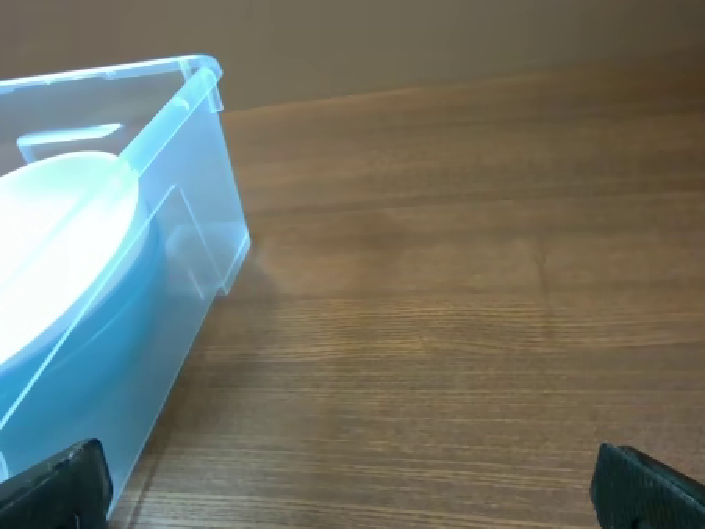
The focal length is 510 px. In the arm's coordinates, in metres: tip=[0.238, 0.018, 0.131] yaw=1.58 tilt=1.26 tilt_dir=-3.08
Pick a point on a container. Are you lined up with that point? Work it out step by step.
Container: pixel (96, 154)
Going straight down, the gripper lands: below the image
Offset right in the image ≈ -0.194 m
Offset up in the image ≈ 0.261 m
Image right, in the arm's axes = (cos(yaw), sin(yaw)) = (cos(1.58), sin(1.58)) = (-0.009, 1.000)
Image up, in the arm's axes = (-sin(yaw), cos(yaw)) = (-1.000, -0.009)
Move = offset right × image right + offset up × image up = -0.194 × (-0.009, 1.000) + 0.261 × (-1.000, -0.009) = (-0.259, -0.196) m
Goal = tip + move = (0.238, 0.018) + (-0.259, -0.196) = (-0.021, -0.178) m
Distance to move = √((-0.259)² + (-0.196)²) = 0.325 m
Lined up (within 0.02 m)? 0.325 ≥ 0.02, so no
